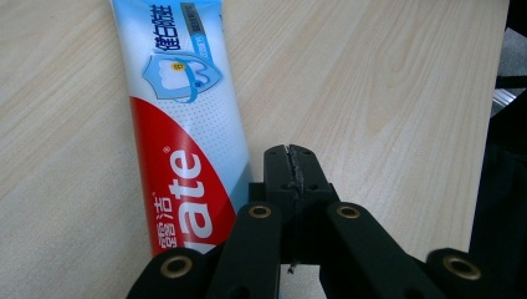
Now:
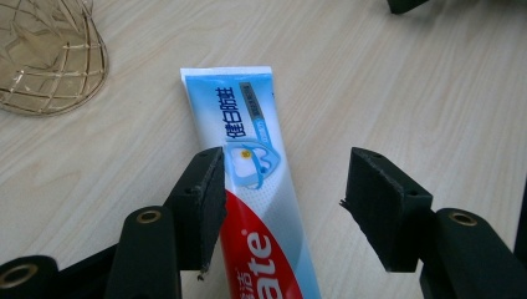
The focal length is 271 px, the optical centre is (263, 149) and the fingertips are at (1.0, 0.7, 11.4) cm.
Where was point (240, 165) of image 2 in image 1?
[169, 76]
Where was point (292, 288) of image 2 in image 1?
[225, 213]
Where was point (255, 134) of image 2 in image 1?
[192, 48]
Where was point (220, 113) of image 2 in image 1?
[151, 27]
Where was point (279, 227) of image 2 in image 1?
[213, 145]
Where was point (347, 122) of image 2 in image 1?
[307, 57]
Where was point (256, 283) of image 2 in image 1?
[178, 208]
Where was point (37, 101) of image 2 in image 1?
out of view
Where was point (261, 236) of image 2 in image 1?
[189, 154]
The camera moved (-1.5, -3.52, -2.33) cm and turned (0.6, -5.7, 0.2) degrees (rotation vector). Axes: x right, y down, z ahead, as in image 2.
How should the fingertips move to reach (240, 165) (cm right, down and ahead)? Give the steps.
In image 1: (169, 76)
Lens distortion: small
With the camera's turn undone = (169, 76) rotated by (-0.6, 5.7, -0.2) degrees = (198, 81)
Parallax in y = 81 - 165 = -84 px
Pixels from centre = 81 - 149 = -68 px
Depth = (focal length · move down - pixels from centre · move ahead) / parallax = (271 · (-3.52) - (-68) · (-2.33)) / (-84) = (-953.92 - 158.44) / (-84) = -1112.36 / (-84) = 13.2 cm
Right of the camera = (x - centre x) · depth / focal length = (240 - 263) · 13.2 / 271 = -1.1 cm
Down from the camera = (y - centre y) · depth / focal length = (165 - 149) · 13.2 / 271 = 0.8 cm
Offset = (right, down, depth) - fingertips = (-1.1, 0.8, 13.2) - (1.0, 0.7, 11.4) = (-2.1, 0.1, 1.8) cm
Would closing now pinch that exact spot? no
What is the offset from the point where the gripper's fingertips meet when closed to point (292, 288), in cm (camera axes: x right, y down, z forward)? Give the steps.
In image 1: (225, 213)
Lens distortion: small
With the camera's turn undone = (225, 213) rotated by (-0.6, 5.7, -0.2) degrees = (252, 216)
Parallax in y = 216 - 288 = -72 px
Pixels from centre = 216 - 149 = 67 px
Depth = (focal length · move down - pixels from centre · move ahead) / parallax = (271 · (-3.52) - 67 · (-2.33)) / (-72) = (-953.92 - (-156.11)) / (-72) = -797.81 / (-72) = 11.1 cm
Right of the camera = (x - centre x) · depth / focal length = (292 - 263) · 11.1 / 271 = 1.2 cm
Down from the camera = (y - centre y) · depth / focal length = (288 - 149) · 11.1 / 271 = 5.7 cm
Offset = (right, down, depth) - fingertips = (1.2, 5.7, 11.1) - (1.0, 0.7, 11.4) = (0.2, 5.0, -0.3) cm
Would closing now pinch that exact spot? no
